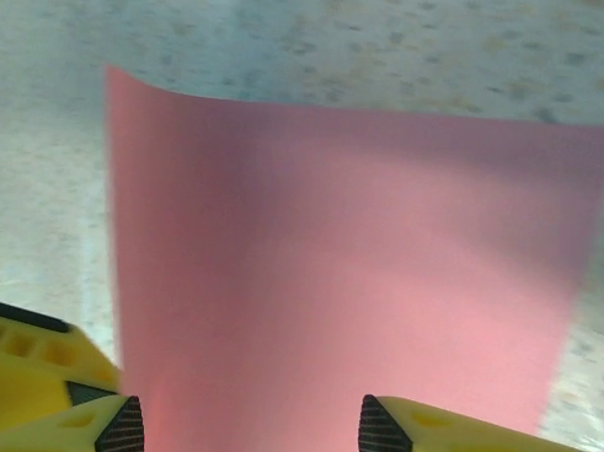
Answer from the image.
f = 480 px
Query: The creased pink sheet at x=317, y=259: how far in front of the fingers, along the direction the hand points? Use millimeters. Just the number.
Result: 74
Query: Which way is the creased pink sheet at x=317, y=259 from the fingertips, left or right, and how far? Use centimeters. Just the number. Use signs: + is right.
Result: +2.3
